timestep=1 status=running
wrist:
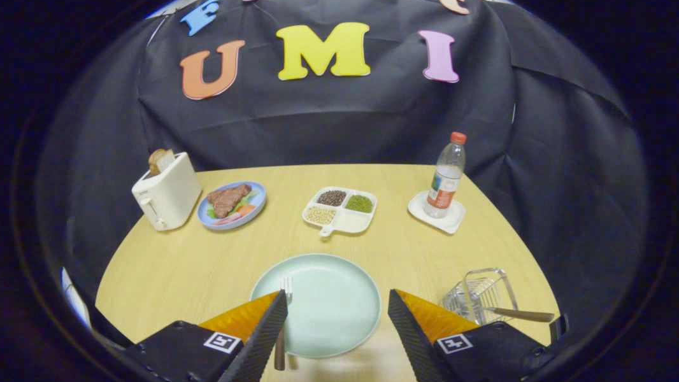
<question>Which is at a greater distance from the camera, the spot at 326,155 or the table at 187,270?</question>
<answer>spot at 326,155</answer>
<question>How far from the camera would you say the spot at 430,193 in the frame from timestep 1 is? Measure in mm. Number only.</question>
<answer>446</answer>
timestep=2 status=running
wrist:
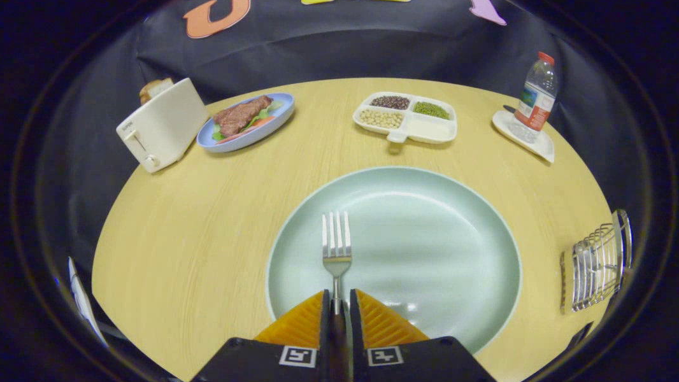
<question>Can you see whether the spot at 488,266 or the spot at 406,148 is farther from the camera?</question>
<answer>spot at 406,148</answer>
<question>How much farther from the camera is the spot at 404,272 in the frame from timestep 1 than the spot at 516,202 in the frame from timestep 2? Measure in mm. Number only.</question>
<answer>153</answer>
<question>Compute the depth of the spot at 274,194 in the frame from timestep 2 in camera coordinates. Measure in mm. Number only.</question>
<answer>226</answer>
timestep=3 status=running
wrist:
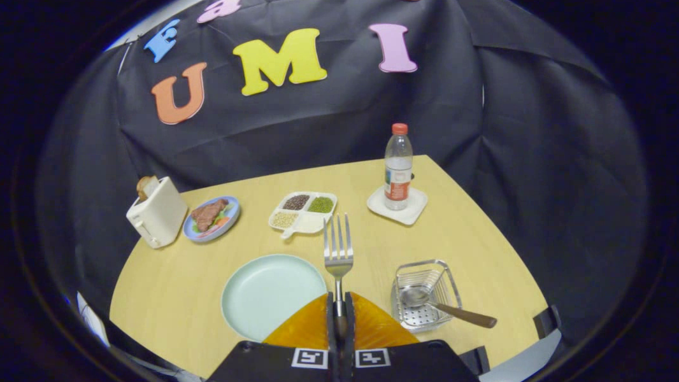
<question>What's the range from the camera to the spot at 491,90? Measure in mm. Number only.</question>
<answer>589</answer>
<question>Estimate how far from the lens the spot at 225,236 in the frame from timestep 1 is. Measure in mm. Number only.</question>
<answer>419</answer>
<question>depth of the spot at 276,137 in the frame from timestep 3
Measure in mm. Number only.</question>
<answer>815</answer>
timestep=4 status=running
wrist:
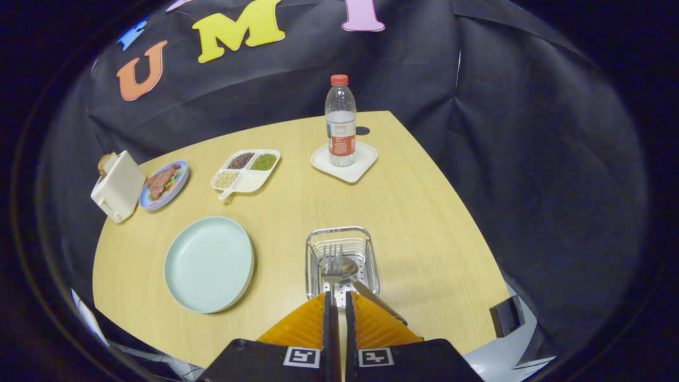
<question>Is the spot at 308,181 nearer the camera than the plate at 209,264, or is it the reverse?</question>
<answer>plate at 209,264</answer>
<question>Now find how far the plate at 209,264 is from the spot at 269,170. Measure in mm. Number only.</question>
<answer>274</answer>
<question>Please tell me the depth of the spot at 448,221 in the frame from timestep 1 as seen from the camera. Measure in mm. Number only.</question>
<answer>441</answer>
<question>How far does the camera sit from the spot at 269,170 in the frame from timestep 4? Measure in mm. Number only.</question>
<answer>464</answer>
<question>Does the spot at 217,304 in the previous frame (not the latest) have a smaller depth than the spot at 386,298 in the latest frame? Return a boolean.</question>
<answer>false</answer>
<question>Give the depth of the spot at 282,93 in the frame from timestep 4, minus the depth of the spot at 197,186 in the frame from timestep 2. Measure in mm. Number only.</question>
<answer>452</answer>
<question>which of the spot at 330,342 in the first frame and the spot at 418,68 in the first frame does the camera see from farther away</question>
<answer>spot at 418,68 in the first frame</answer>
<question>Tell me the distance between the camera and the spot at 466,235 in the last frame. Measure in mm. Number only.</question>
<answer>312</answer>
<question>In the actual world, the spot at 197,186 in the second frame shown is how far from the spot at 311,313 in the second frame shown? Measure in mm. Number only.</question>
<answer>273</answer>
